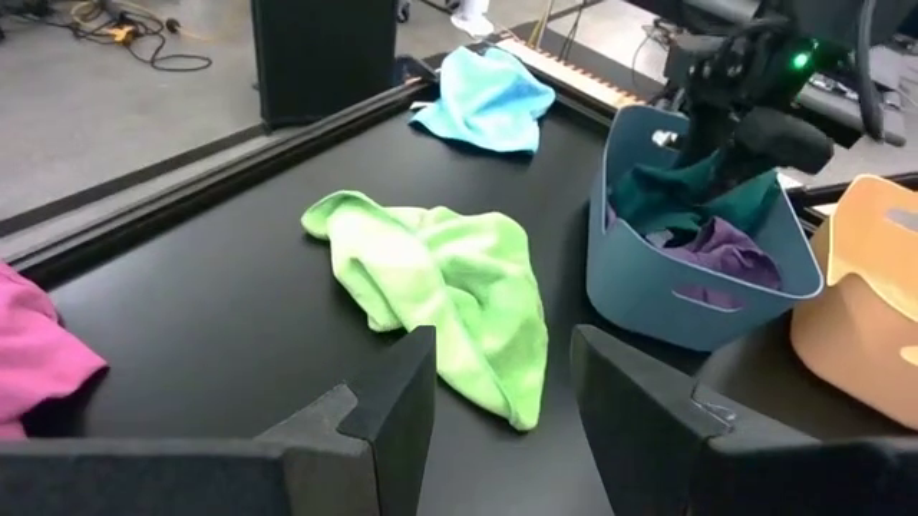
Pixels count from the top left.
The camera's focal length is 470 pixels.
To tow the pink towel near x=49, y=363 closer to the centre of the photo, which side of it should the rope be tied to, left or right? -> right
Is the part of the purple towel near x=722, y=250 lost if only the right half of the frame is kept? -> no
